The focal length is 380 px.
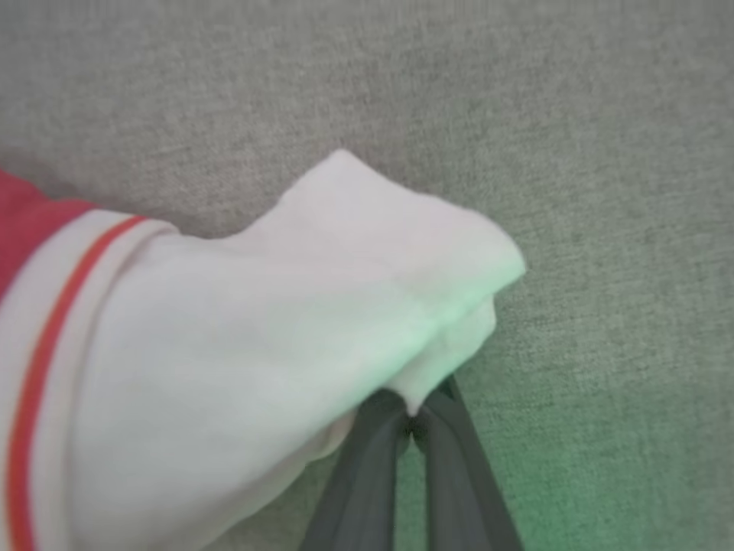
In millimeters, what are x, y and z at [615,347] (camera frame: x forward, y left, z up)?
(91, -63, -18)

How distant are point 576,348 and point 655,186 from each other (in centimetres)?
4.7

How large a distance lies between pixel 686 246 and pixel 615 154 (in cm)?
3.0

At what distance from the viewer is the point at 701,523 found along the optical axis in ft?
0.29

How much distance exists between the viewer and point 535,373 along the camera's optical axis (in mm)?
94

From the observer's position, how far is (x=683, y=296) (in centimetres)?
8.9

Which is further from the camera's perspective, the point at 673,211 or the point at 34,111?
the point at 34,111

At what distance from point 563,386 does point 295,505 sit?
0.08 metres

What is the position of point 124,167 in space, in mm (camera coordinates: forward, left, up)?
(107, 65, 29)

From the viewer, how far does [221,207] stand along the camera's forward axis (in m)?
0.10

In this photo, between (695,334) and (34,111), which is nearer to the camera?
(695,334)

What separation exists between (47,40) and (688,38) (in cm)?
18.3

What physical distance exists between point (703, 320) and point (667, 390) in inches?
0.80

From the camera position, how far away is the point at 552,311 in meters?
0.09

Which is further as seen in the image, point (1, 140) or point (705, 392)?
point (1, 140)

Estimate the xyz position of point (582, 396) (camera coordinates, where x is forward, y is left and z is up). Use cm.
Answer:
(9.2, -5.5, -3.1)

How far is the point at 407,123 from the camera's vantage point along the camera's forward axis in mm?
100

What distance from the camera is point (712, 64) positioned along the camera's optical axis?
0.09 metres

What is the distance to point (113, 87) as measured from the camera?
0.11 m

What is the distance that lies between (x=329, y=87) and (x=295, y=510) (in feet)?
0.37

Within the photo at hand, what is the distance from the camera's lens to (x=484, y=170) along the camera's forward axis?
3.80 inches
